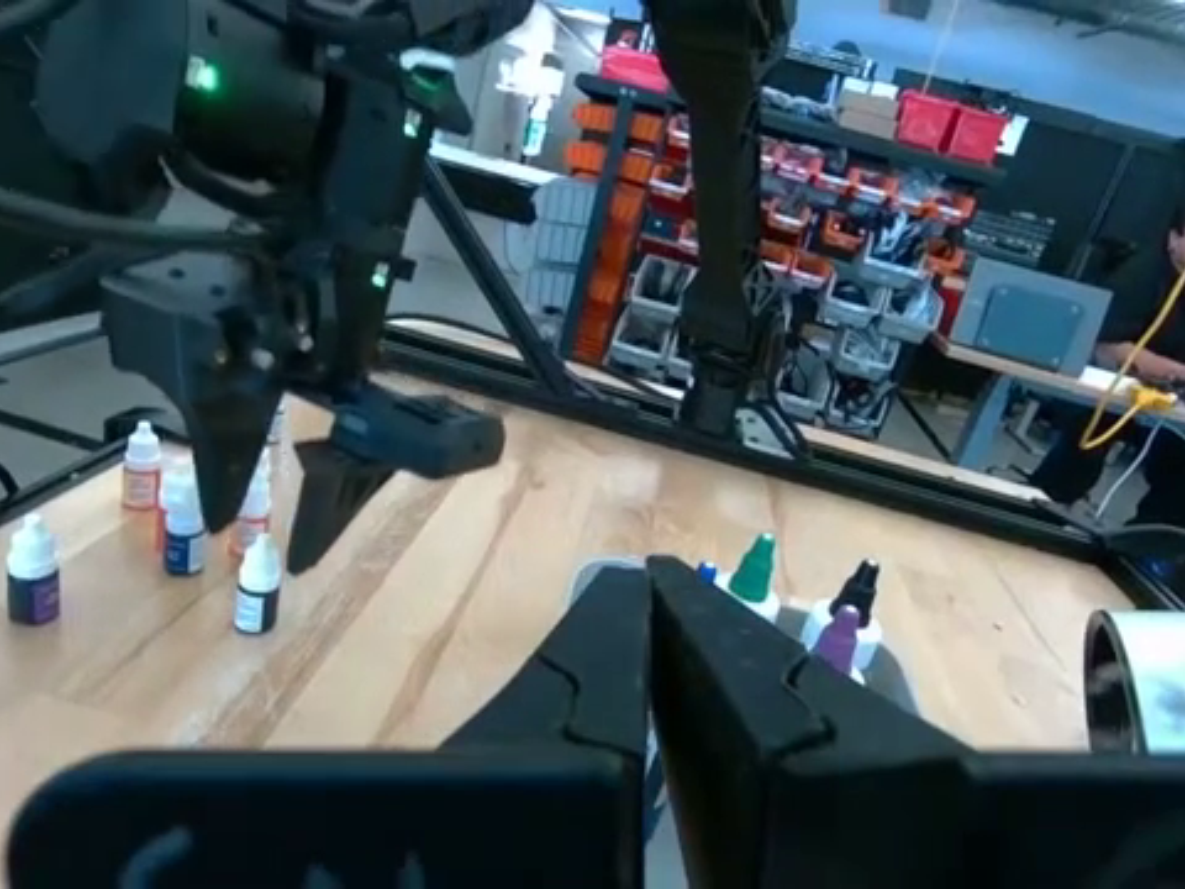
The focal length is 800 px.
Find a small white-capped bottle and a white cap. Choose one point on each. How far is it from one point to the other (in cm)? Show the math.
Small white-capped bottle: at (144, 453), depth ~ 43.1 cm
White cap: at (33, 546), depth ~ 33.4 cm
Gap in the image plane ~ 3.9 cm
Depth gap = 43.1 - 33.4 = 9.7 cm
Distance = sqrt(gap in the image plane**2 + depth gap**2) = sqrt(3.9**2 + 9.7**2) = 10.5 cm
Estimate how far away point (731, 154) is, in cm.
54.1
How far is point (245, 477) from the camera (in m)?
0.364
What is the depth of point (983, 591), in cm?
60.1
